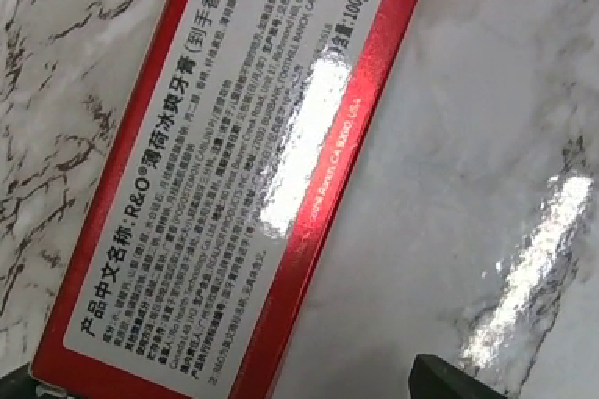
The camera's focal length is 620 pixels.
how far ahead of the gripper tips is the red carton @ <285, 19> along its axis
The red carton @ <285, 19> is 1.5in ahead.
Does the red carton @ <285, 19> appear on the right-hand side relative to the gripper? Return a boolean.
True
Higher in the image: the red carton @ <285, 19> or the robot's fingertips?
The red carton @ <285, 19> is higher in the image.
